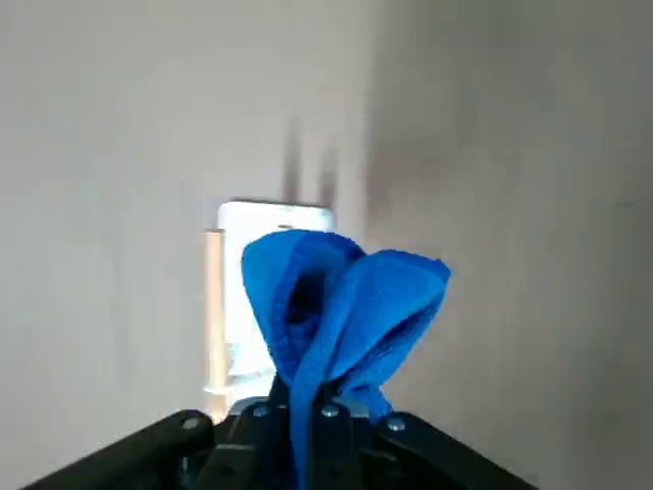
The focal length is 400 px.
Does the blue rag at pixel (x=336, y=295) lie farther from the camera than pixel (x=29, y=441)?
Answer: nope
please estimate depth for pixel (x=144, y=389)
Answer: Estimated at 45.0 centimeters.
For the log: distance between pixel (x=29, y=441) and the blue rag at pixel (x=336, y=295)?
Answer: They're about 53.7 centimeters apart.
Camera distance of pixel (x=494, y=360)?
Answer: I'd estimate 41.1 centimeters.
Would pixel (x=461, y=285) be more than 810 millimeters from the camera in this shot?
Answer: nope
